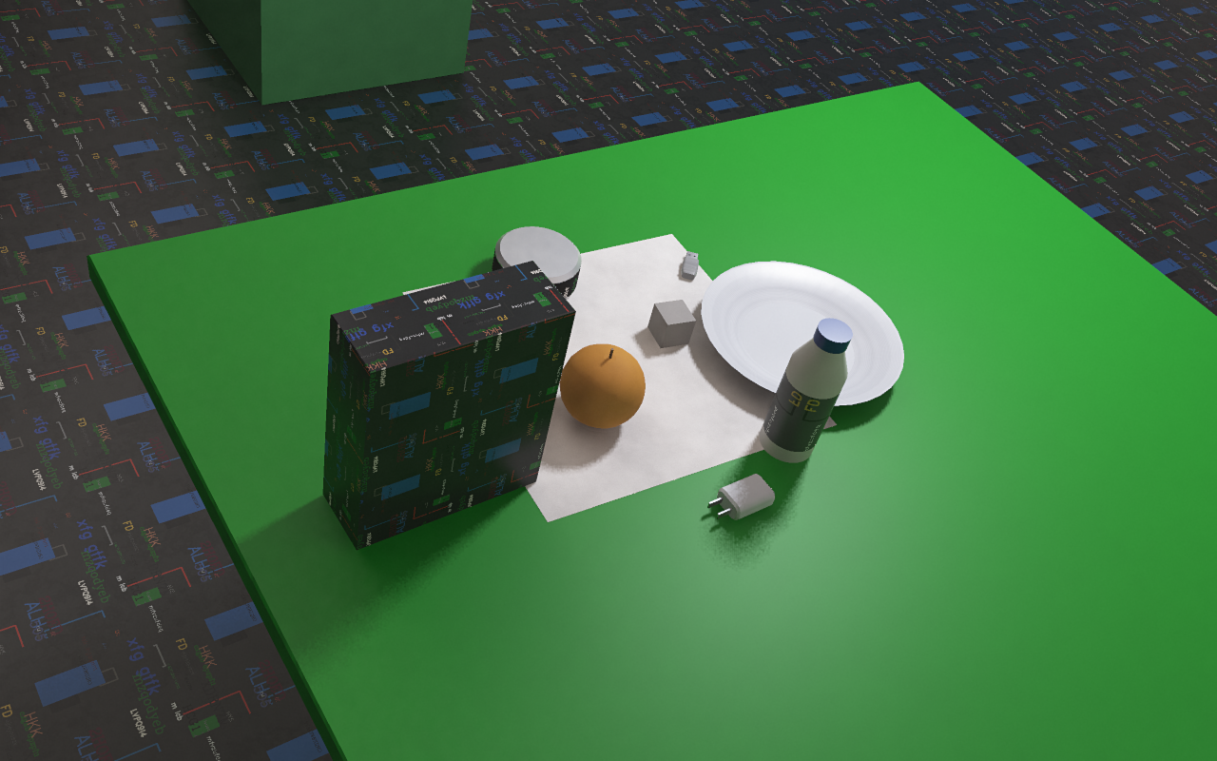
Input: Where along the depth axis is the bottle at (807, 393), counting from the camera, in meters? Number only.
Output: 1.010
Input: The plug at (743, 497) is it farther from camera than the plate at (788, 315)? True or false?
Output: false
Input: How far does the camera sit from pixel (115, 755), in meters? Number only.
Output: 1.628
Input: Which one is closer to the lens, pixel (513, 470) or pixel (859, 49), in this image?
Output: pixel (513, 470)
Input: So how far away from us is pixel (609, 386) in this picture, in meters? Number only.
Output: 1.006
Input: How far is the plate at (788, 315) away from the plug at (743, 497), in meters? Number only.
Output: 0.273
